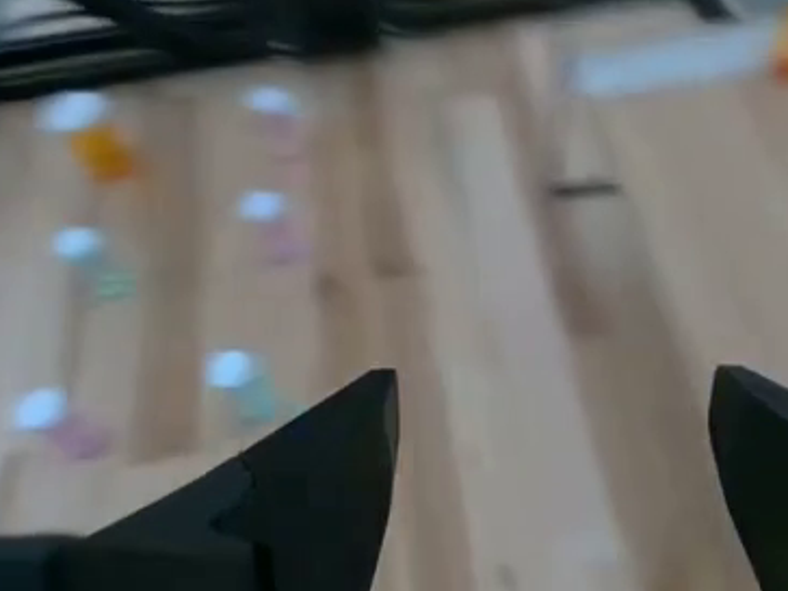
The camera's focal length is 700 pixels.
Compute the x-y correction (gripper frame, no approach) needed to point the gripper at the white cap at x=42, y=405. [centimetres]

Left: 28.9 centimetres, down: 16.9 centimetres

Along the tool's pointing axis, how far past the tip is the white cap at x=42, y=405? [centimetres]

27.6 centimetres

